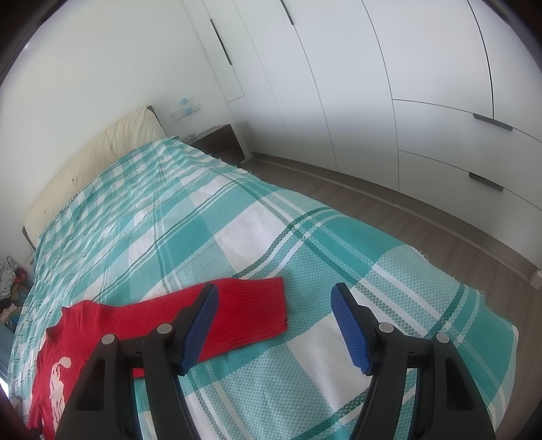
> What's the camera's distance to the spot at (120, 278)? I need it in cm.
30.9 centimetres
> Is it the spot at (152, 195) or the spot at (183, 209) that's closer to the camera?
the spot at (183, 209)
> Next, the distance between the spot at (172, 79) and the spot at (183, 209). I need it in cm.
173.2 centimetres
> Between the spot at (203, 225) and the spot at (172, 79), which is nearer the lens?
the spot at (203, 225)
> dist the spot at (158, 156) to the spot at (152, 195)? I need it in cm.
70.6 centimetres
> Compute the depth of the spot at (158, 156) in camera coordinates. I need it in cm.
109.9 centimetres
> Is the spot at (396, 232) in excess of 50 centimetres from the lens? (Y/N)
Y
